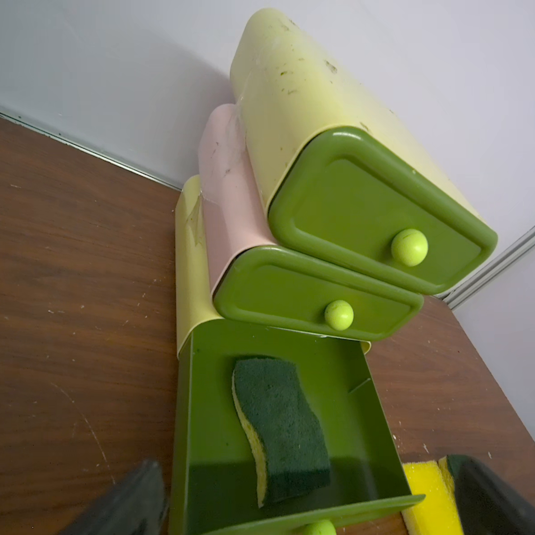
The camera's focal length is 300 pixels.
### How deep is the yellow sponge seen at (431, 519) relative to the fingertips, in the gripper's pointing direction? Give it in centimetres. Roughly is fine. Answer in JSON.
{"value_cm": 10}

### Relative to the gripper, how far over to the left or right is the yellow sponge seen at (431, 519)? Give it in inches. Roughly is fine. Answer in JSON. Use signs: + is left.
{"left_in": -5}

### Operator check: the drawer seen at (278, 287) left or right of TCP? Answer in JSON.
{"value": "left"}

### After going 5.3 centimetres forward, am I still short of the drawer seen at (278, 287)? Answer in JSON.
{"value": true}

